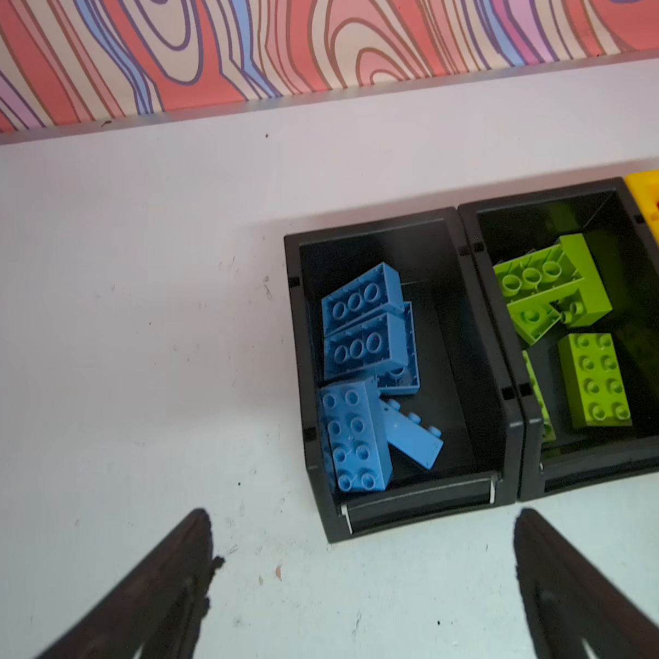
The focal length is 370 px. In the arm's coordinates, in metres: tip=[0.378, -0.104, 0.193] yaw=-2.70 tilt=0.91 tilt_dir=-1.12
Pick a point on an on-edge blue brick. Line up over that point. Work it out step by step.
On-edge blue brick: pixel (350, 417)
Where the gripper would land: (362, 522)
Offset right in the picture ≈ -0.007 m
Offset up in the picture ≈ 0.055 m
Picture right, in the arm's axes = (cos(yaw), sin(yaw)) = (cos(-2.70), sin(-2.70)) = (-0.904, -0.427)
Picture up, in the arm's axes = (-sin(yaw), cos(yaw)) = (0.427, -0.904)
Move = offset right × picture right + offset up × picture up = -0.007 × (-0.904, -0.427) + 0.055 × (0.427, -0.904) = (0.030, -0.047) m
New position = tip + move = (0.378, -0.104) + (0.030, -0.047) = (0.408, -0.151) m
Length of the move = √(0.030² + (-0.047)²) = 0.056 m
Lined up before the move (within 0.02 m)? 0.056 ≥ 0.02, so no
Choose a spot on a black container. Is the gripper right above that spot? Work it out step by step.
Black container: pixel (467, 401)
Where the gripper would land: (362, 522)
Offset right in the picture ≈ 0.075 m
Offset up in the picture ≈ 0.071 m
Picture right, in the arm's axes = (cos(yaw), sin(yaw)) = (cos(-2.70), sin(-2.70)) = (-0.904, -0.427)
Picture up, in the arm's axes = (-sin(yaw), cos(yaw)) = (0.427, -0.904)
Move = offset right × picture right + offset up × picture up = 0.075 × (-0.904, -0.427) + 0.071 × (0.427, -0.904) = (-0.037, -0.096) m
New position = tip + move = (0.378, -0.104) + (-0.037, -0.096) = (0.341, -0.200) m
Length of the move = √((-0.037)² + (-0.096)²) = 0.103 m
Lined up (within 0.02 m)? 0.103 ≥ 0.02, so no
